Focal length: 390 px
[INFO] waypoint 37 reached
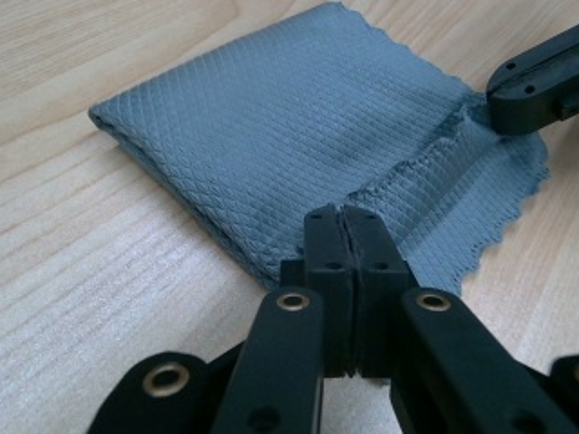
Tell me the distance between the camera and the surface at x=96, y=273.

108 millimeters.

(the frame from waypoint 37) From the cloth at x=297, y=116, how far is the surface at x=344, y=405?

86 millimeters.

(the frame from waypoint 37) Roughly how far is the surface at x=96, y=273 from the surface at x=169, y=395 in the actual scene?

65 millimeters.

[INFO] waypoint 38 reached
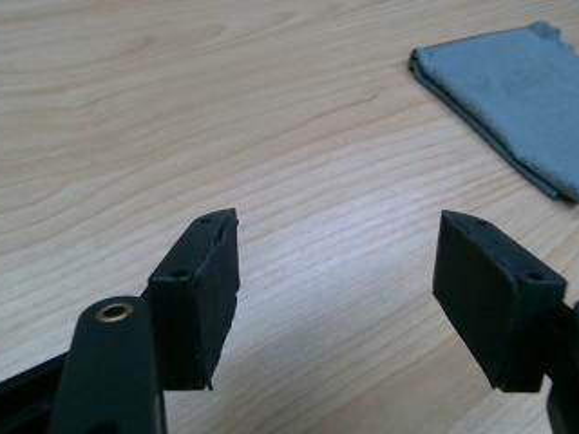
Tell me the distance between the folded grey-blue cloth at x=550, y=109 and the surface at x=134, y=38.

237 millimeters.

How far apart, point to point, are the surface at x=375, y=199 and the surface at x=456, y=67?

114 millimeters.

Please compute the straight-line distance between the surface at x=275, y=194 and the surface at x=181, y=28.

139 millimeters.

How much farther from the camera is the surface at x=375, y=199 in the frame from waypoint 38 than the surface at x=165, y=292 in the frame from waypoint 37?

58 millimeters.

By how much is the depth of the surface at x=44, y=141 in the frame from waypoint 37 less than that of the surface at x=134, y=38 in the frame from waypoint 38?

96 millimeters.

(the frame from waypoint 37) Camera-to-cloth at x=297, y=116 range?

127 millimeters.

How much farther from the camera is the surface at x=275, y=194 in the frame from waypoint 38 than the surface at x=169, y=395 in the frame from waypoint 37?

109 millimeters.

